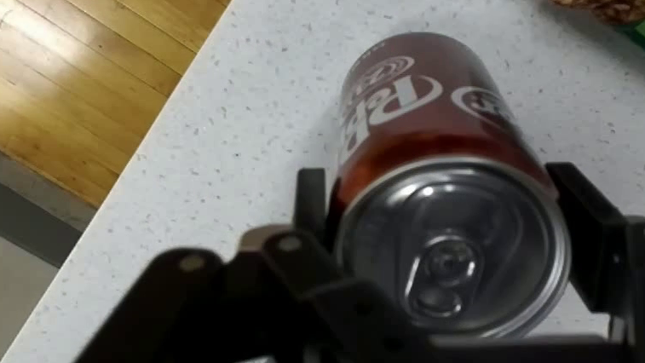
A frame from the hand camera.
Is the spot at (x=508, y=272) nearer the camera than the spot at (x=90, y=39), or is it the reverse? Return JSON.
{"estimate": "spot at (x=508, y=272)"}
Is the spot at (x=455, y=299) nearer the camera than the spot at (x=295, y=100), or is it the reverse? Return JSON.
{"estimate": "spot at (x=455, y=299)"}
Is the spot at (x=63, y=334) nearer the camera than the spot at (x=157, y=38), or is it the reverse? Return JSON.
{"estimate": "spot at (x=63, y=334)"}
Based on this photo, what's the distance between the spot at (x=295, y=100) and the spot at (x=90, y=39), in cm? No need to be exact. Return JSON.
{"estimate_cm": 106}
